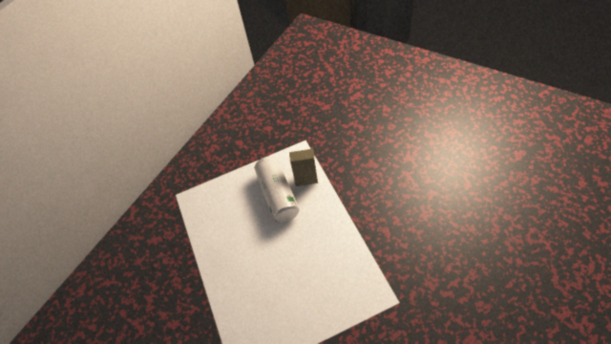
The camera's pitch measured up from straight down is 34 deg.
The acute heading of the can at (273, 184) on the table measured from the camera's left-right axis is 69 deg.
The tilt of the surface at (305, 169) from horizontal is 90 deg.
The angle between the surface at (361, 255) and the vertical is 90 deg.
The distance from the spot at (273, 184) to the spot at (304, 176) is 6.7 cm.
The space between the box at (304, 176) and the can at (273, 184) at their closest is 1.4 cm.
